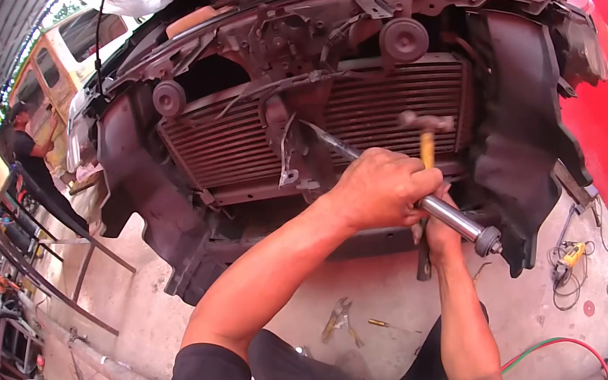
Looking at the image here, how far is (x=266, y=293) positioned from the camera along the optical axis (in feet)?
0.93

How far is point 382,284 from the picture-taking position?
42.09 inches

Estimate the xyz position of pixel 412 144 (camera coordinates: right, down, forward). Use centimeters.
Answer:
(21.6, -9.5, 50.5)

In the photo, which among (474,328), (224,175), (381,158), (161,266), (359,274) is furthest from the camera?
(161,266)

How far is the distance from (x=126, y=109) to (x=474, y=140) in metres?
0.69

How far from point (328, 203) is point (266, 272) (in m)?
0.11

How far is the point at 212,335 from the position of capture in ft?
0.84

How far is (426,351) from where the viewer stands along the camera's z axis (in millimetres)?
548

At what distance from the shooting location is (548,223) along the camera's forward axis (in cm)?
94.7

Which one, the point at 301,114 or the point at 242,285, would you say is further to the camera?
the point at 301,114

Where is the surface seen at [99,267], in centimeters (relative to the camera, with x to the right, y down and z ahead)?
(-171.4, 56.5, 165.7)

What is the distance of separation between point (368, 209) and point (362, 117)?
25.2 cm

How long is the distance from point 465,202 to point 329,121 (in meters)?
0.40

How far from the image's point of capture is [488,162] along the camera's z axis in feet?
1.38

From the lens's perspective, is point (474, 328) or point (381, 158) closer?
point (381, 158)

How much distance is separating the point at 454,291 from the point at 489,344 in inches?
4.51

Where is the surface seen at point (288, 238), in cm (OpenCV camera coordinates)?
(-1.8, 5.5, 30.3)

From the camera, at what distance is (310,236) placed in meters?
0.30

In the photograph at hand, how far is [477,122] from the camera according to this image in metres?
0.44

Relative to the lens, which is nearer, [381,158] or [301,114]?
[381,158]

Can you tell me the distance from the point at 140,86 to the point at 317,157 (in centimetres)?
39.6

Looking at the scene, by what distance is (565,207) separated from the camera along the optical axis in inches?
36.67

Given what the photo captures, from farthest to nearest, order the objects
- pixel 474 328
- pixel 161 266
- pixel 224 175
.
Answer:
pixel 161 266
pixel 224 175
pixel 474 328
